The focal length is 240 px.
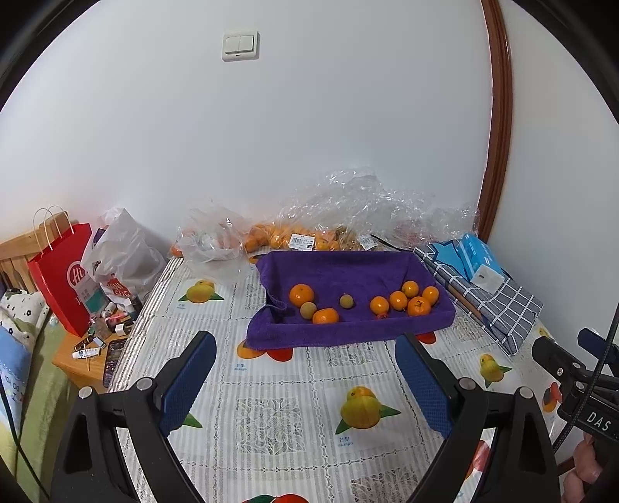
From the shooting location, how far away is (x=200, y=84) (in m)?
0.41

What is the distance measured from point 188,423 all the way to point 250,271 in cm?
32.7

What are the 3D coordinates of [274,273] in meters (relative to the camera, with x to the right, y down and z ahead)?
(-0.059, 0.010, 0.445)

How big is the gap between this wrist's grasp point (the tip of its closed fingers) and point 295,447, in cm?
18.6

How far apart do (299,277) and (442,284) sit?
1.013 feet

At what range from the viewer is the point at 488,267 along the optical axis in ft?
1.34

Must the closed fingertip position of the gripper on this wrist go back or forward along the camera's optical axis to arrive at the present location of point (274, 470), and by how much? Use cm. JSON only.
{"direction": "forward", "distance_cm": 5.6}

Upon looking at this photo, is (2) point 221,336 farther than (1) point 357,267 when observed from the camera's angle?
No

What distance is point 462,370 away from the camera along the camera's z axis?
0.29 m

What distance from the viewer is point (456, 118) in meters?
0.50

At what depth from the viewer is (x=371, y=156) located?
565 millimetres

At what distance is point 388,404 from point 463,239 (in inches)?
19.28

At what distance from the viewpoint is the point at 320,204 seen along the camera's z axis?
23.48 inches

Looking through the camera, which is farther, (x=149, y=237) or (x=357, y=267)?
(x=149, y=237)

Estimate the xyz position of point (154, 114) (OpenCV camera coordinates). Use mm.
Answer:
(-389, -398, 424)

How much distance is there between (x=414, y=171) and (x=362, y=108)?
9.34 inches

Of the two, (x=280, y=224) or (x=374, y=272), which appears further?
(x=280, y=224)

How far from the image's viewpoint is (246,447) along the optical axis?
0.681 ft

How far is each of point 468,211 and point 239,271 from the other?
2.422ft

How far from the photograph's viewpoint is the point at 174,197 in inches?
22.10

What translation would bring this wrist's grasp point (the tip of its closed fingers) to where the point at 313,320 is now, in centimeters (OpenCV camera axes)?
(1.2, 4.4, 22.2)

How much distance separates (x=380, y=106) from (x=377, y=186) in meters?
0.23

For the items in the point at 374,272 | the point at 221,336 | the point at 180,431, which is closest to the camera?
the point at 180,431

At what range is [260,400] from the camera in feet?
0.86

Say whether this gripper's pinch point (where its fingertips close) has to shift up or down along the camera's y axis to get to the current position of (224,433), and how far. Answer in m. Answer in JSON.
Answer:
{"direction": "down", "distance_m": 0.159}

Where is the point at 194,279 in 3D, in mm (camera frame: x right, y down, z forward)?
(-228, 23, 453)

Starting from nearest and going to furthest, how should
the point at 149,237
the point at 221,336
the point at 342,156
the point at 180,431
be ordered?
the point at 180,431 < the point at 221,336 < the point at 342,156 < the point at 149,237
